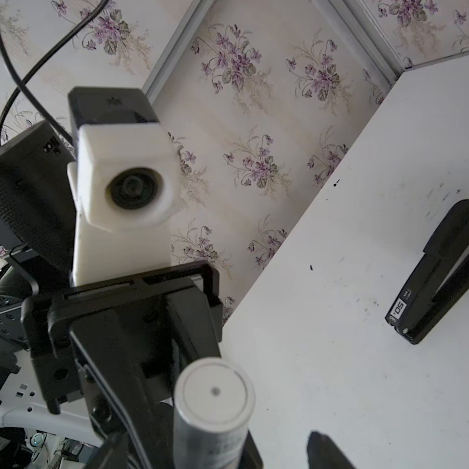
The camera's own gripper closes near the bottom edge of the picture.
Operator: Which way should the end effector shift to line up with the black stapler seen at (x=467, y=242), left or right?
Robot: Right
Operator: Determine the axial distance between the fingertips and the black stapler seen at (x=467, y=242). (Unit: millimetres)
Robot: Approximately 243 mm
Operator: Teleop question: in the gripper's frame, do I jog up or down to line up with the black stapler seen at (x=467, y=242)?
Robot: Down
